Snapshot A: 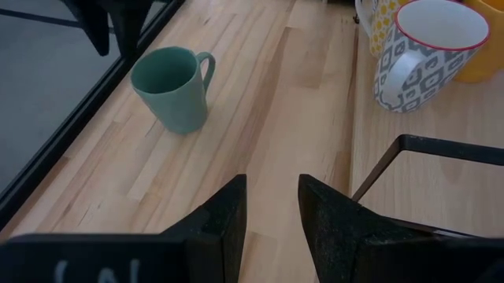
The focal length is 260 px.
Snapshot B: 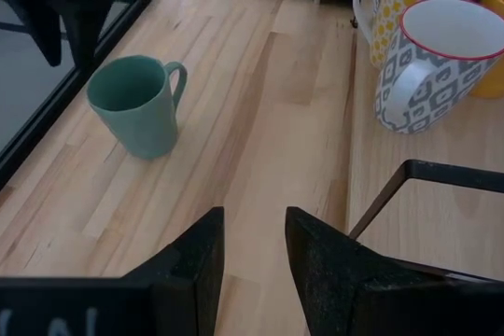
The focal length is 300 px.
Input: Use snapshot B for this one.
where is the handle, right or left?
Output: Right
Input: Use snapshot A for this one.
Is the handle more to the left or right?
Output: Right
